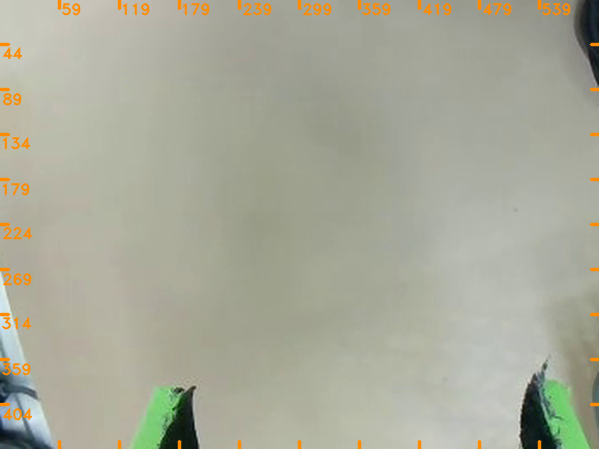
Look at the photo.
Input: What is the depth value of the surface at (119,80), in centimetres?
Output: 34.4 centimetres
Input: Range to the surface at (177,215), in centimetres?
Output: 33.6 centimetres
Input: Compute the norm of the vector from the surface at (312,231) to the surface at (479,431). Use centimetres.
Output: 14.3 centimetres
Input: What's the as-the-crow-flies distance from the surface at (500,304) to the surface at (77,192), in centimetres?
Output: 24.7 centimetres
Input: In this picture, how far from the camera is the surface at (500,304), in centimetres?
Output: 31.8 centimetres
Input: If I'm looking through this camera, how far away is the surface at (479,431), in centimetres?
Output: 31.5 centimetres
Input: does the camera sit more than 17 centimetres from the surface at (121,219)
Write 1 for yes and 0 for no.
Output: 1
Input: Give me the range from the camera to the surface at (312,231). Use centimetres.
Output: 32.9 centimetres
